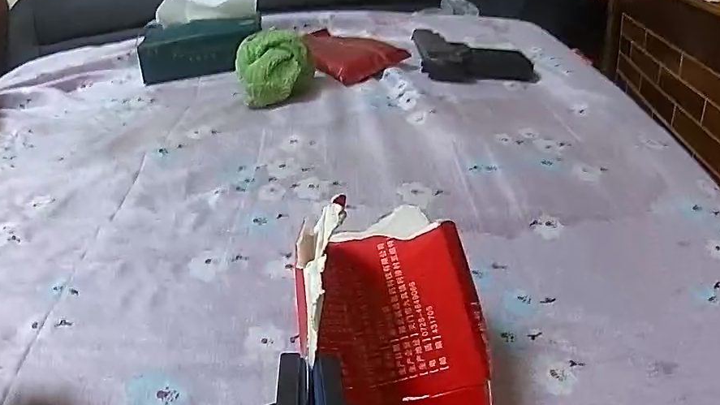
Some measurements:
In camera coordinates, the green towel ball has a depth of 0.418 m.
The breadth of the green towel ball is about 0.068 m.
